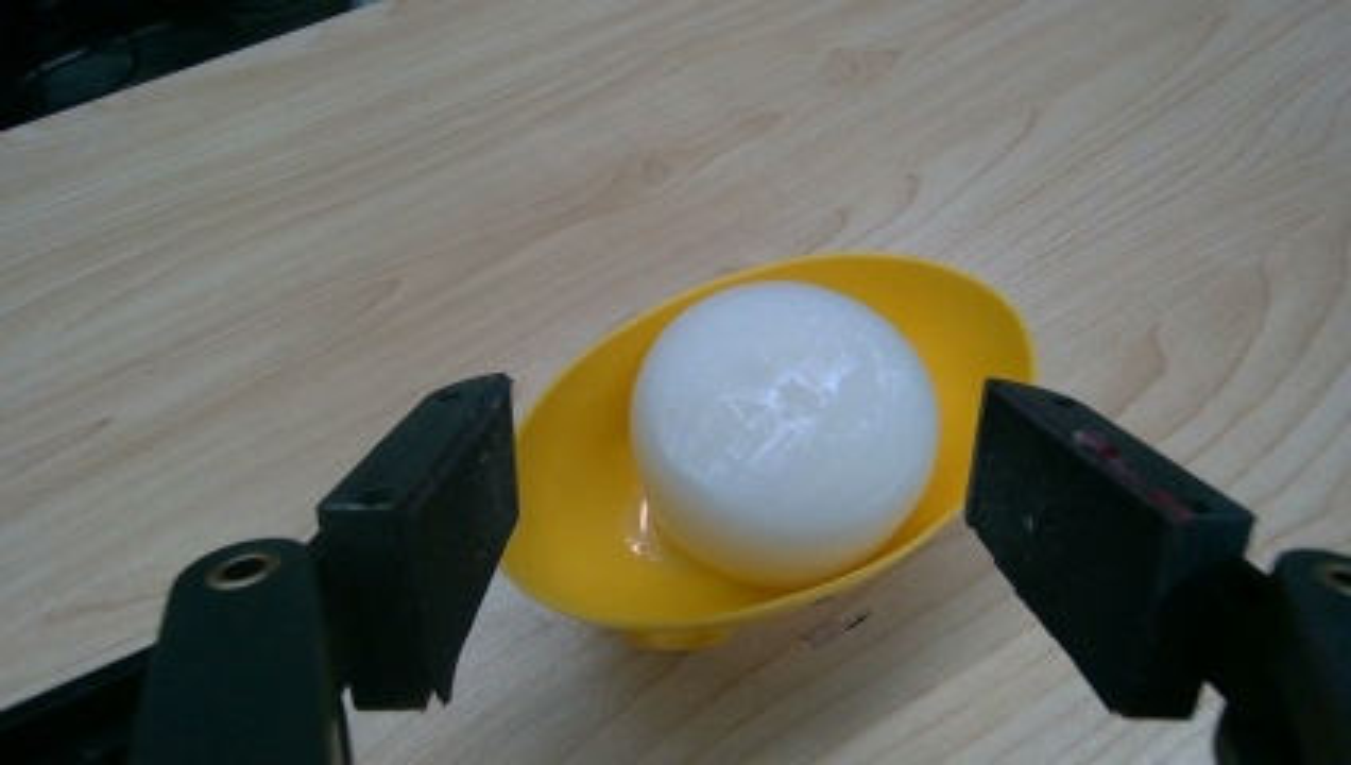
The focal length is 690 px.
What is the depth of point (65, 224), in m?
0.264
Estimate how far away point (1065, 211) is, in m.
0.249
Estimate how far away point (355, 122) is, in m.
0.289
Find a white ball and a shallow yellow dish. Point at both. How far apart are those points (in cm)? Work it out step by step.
White ball: at (785, 406), depth ~ 13.8 cm
Shallow yellow dish: at (594, 562), depth ~ 15.5 cm
Difference in the image plane ~ 5.4 cm
Depth difference = 15.5 - 13.8 = 1.7 cm
Distance = sqrt(difference in the image plane**2 + depth difference**2) = sqrt(5.4**2 + 1.7**2) = 5.7 cm
